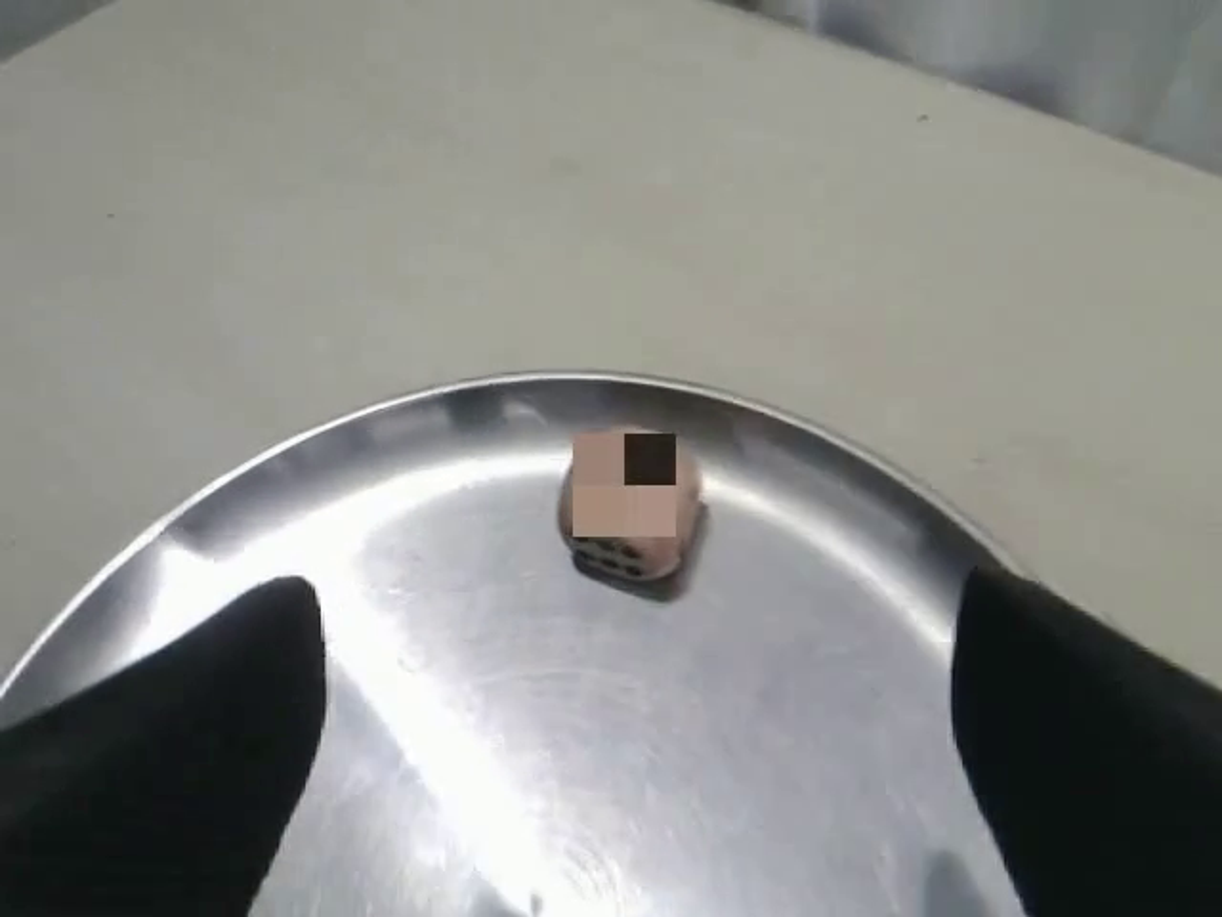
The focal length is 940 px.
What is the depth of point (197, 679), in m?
0.09
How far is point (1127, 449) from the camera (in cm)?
25.2
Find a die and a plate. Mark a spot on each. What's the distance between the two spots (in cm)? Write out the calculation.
Die: pixel (631, 497), depth ≈ 22.4 cm
Plate: pixel (554, 744), depth ≈ 21.2 cm
Gap across the image ≈ 5.7 cm
Depth gap = 22.4 − 21.2 = 1.2 cm
Distance = √(gap across the image² + depth gap²) = √(5.7² + 1.2²) = 5.8 cm
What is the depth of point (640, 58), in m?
0.37
